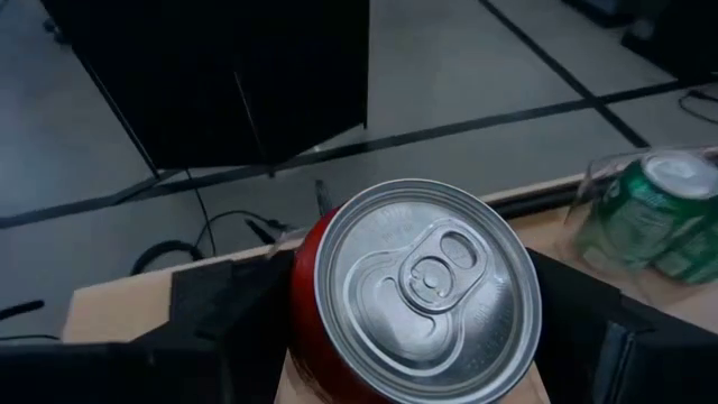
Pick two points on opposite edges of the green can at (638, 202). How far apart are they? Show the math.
Real span ≈ 6.3 cm
Endpoints: (617, 180), (675, 239)
Span in the image = √((675 - 617)² + (239 - 180)²) = 83 px
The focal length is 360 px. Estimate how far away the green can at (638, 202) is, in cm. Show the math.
Distance from the camera = focal length · real span / span in the image = 360 · 6.3 / 83 = 27.3 cm
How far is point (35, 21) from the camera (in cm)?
273.4
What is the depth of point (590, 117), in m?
1.84
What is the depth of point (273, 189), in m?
1.61
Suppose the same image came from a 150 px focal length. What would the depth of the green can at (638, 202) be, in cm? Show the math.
Distance from the camera = focal length · real span / span in the image = 150 · 6.3 / 83 = 11.4 cm
